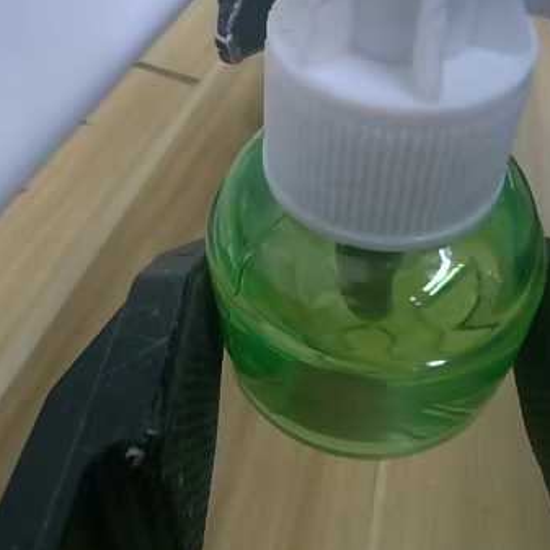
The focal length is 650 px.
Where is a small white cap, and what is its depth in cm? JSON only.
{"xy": [400, 49], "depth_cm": 5.6}
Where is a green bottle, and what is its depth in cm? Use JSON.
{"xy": [376, 237], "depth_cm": 6.2}
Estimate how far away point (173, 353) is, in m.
0.066
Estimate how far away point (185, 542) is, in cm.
6.4
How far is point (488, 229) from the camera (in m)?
0.070
